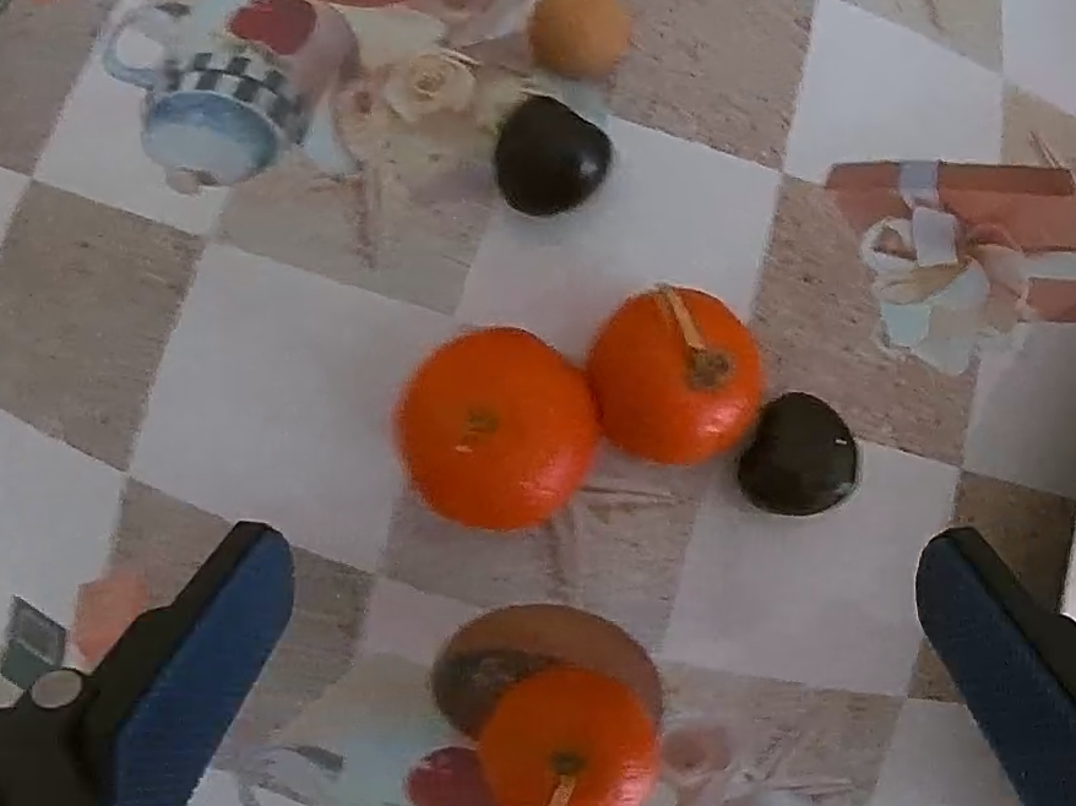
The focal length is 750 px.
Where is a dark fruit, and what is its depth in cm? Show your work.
Pixel: (797, 455)
Edge pixels: (773, 513), (833, 409)
Apparent size = √((833 - 773)² + (513 - 409)²) = 120 px
True size ≈ 2.7 cm
Distance = focal length · true size / apparent size = 750 · 2.7 / 120 = 16.9 cm
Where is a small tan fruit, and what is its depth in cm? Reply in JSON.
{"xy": [579, 30], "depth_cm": 17.4}
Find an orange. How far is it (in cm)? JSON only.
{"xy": [568, 750], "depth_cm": 12.8}
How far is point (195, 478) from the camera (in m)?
0.16
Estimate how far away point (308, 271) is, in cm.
17.2
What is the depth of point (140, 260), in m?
0.17
